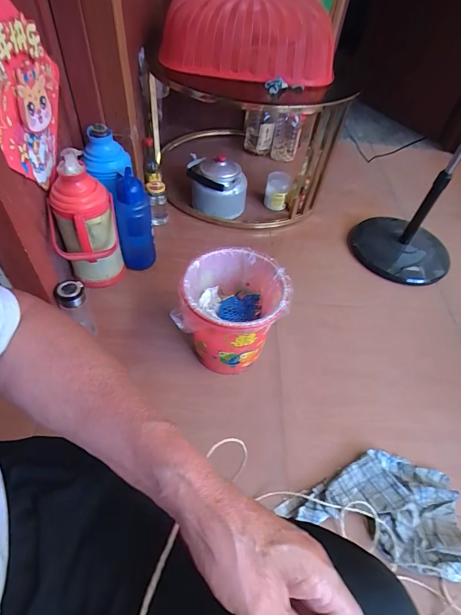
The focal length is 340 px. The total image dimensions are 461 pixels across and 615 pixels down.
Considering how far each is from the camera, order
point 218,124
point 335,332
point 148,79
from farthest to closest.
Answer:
point 218,124 → point 148,79 → point 335,332

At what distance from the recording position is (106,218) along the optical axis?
0.91 m

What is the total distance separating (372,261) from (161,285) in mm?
765

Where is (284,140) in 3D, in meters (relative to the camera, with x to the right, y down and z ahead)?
(0.259, -0.806, 1.661)

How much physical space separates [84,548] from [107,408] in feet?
0.42

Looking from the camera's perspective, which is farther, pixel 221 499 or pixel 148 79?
pixel 148 79

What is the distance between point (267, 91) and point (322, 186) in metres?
0.46

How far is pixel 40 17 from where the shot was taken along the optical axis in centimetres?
74.2

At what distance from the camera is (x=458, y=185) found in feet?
5.05

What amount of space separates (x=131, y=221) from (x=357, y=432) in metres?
0.85

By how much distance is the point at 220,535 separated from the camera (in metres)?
0.22

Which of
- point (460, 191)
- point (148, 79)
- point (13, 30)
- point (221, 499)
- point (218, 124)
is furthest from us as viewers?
point (218, 124)

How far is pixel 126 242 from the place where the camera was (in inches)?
41.91

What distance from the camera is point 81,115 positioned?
1004 millimetres

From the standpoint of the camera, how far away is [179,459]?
0.25 meters

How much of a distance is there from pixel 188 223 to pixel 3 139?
67.8cm

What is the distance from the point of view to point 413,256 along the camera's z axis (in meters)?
1.31

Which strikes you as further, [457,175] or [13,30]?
[457,175]

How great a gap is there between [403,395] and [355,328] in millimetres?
221

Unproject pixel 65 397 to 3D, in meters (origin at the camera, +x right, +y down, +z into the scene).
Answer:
(-0.138, 0.075, 0.287)

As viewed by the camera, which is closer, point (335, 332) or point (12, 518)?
point (12, 518)

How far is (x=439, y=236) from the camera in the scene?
127.9 cm

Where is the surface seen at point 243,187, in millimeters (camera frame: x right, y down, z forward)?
(47, -441, 1265)
